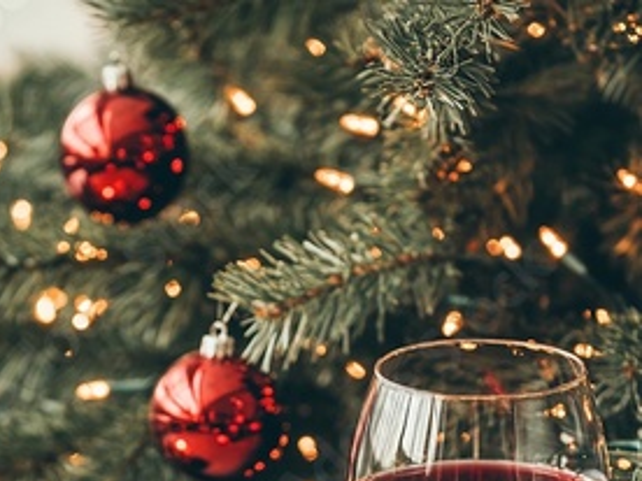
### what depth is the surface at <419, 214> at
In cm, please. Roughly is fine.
106 centimeters

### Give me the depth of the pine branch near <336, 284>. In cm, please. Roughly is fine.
105 centimeters

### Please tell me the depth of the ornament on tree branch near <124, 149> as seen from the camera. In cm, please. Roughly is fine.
110 centimeters

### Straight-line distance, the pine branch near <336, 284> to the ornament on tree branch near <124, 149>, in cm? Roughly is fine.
12 centimeters

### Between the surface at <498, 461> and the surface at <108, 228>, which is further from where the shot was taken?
the surface at <108, 228>

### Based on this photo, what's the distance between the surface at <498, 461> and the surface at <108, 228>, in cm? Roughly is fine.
28 centimeters

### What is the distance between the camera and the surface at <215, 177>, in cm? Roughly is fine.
121 centimeters

